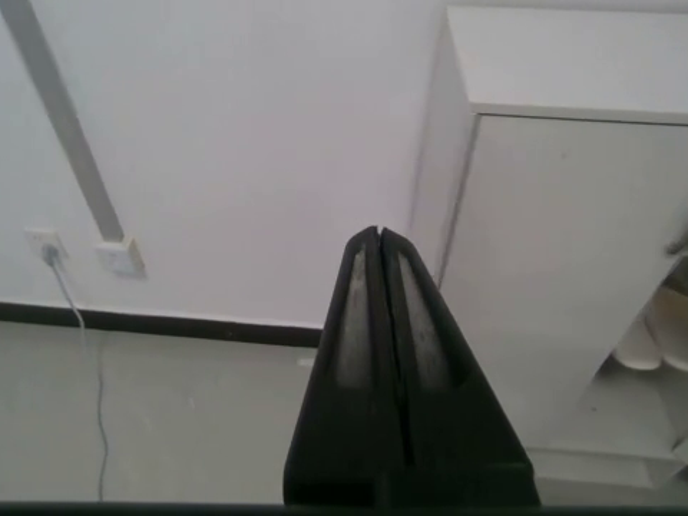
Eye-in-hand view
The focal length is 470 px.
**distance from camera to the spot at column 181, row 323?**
0.972 m from the camera.

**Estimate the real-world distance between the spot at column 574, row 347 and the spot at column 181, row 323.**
About 0.744 m.

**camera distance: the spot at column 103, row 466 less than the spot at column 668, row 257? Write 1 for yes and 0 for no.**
0

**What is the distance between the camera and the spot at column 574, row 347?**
Roughly 0.556 m.

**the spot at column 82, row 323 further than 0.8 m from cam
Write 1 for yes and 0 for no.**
1

